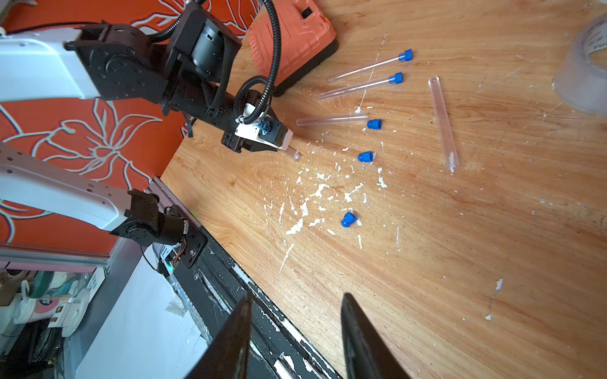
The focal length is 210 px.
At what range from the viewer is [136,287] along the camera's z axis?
551mm

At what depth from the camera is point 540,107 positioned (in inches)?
10.04

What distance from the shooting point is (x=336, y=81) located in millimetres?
445

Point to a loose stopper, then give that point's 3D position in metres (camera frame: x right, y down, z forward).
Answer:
(373,123), at (0.127, -0.094, 0.350)

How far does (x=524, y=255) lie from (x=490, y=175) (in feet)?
0.287

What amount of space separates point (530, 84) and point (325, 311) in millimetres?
385

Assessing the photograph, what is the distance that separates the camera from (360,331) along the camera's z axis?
0.072 meters

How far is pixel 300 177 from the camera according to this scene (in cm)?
40.6

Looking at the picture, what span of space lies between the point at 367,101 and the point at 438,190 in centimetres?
19.1

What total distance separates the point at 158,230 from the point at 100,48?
33.3 cm

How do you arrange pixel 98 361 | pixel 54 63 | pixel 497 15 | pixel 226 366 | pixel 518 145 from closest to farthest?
1. pixel 226 366
2. pixel 54 63
3. pixel 518 145
4. pixel 497 15
5. pixel 98 361

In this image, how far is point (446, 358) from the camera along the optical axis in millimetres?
223

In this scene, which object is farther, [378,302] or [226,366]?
[378,302]

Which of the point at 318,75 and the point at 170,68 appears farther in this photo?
the point at 318,75

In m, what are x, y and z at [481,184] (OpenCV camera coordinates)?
(0.225, 0.000, 0.259)

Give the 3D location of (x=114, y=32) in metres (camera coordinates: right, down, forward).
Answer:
(-0.204, -0.159, 0.237)

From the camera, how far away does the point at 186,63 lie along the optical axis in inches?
10.72

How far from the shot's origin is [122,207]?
0.384 meters
